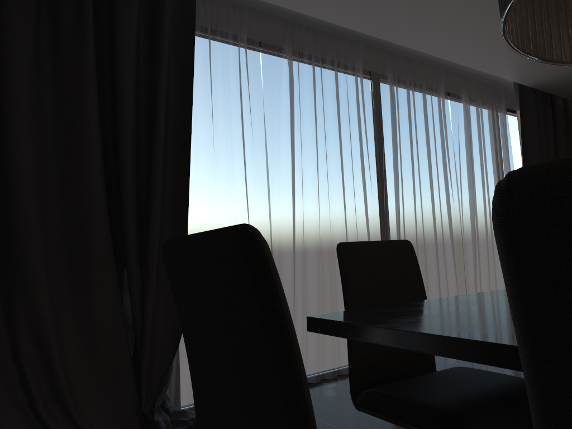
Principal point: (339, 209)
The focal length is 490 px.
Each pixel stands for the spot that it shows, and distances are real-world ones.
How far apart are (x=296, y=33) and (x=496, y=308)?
3059mm

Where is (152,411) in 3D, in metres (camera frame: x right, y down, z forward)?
(-0.99, 1.06, 2.58)

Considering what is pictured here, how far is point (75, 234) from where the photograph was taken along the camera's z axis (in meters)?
2.50

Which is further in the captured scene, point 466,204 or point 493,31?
point 466,204

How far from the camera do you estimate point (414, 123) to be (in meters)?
4.54

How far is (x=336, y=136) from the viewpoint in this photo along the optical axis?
152 inches

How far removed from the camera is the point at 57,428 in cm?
226

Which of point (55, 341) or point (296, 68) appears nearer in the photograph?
point (55, 341)

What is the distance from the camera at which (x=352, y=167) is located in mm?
3964

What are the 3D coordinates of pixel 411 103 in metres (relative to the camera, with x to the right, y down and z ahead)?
(0.66, -0.99, 4.57)

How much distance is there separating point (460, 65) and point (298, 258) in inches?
103

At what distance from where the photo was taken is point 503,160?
17.9 ft

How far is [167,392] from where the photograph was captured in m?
2.83

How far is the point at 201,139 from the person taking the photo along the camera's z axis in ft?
10.4

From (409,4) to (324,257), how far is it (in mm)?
1867

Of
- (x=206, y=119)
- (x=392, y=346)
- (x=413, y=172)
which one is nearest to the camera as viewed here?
(x=392, y=346)

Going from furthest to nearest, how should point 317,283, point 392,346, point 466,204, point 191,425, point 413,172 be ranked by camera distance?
point 466,204
point 413,172
point 317,283
point 191,425
point 392,346

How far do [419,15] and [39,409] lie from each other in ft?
10.3

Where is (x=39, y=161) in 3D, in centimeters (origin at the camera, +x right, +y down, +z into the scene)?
(-148, -24, 243)

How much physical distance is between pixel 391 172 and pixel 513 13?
126 inches

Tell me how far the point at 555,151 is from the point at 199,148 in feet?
13.6

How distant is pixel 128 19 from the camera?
2710 mm

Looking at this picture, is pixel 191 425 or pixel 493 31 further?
pixel 493 31
